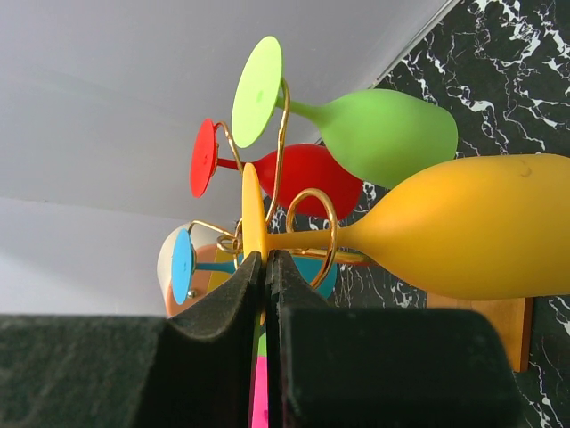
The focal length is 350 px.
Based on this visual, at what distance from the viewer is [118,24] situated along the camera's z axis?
0.534 metres

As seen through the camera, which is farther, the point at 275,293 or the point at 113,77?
the point at 113,77

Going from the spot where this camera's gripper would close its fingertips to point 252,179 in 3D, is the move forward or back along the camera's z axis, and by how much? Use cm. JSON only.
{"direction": "forward", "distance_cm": 2.4}

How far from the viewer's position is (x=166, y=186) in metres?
0.915

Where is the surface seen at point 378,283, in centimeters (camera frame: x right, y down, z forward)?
(15.2, 10.9, 57.5)

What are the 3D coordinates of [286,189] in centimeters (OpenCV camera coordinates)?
(0.1, -2.9, 36.5)

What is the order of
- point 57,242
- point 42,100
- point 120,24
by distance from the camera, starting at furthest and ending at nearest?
point 57,242 > point 42,100 > point 120,24

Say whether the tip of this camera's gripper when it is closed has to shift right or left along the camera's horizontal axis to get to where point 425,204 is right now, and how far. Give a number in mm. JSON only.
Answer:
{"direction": "right", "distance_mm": 72}

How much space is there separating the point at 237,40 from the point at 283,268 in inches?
22.18

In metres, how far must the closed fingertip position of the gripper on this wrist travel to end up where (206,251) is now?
0.598

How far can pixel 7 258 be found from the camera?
0.793m

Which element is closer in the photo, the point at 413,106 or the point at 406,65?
the point at 413,106

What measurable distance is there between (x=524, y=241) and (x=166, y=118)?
2.275 feet

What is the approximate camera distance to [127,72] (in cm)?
60.8

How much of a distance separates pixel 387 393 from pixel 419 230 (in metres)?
0.141

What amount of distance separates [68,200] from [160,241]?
0.256 m

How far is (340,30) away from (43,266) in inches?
32.58

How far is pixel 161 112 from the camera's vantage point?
698 millimetres

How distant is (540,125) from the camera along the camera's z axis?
15.68 inches

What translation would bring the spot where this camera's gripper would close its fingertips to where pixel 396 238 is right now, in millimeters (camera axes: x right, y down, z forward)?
(61, -7, 16)

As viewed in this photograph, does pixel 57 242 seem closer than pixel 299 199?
No

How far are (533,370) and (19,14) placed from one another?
0.805m

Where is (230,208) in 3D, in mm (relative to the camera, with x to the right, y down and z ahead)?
(-165, -27, 1047)

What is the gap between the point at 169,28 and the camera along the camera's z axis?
549mm

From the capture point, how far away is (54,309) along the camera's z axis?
79.7 centimetres

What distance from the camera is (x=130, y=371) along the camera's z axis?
1.19 inches

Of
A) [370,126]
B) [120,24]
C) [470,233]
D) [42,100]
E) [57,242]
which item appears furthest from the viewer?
[57,242]
